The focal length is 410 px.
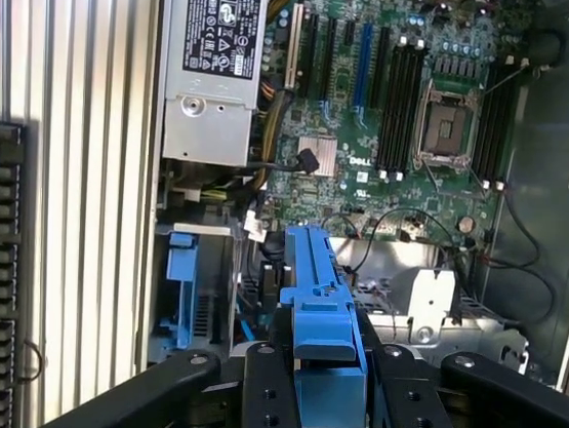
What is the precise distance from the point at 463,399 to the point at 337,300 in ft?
0.151

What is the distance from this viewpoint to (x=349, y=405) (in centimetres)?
10.9

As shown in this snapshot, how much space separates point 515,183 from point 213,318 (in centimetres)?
39.5

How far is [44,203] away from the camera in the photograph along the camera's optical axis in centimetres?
45.3

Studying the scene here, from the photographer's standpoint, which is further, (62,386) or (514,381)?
(62,386)

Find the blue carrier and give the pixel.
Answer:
[317,297]

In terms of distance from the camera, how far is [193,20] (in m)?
0.283

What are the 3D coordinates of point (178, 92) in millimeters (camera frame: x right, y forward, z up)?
(-77, 291, 88)

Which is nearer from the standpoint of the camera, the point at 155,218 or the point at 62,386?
the point at 155,218

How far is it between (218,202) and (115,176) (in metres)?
0.144

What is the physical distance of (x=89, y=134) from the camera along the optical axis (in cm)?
44.7

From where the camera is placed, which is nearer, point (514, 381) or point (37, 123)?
point (514, 381)

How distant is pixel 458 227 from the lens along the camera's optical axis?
513mm

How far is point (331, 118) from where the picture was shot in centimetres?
46.3

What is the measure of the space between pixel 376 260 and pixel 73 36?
435mm

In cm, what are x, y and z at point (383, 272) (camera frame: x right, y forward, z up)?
(12.9, 52.3, -7.6)

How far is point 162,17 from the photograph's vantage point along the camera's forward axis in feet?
0.909

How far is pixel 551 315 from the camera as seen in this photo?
1.380 feet
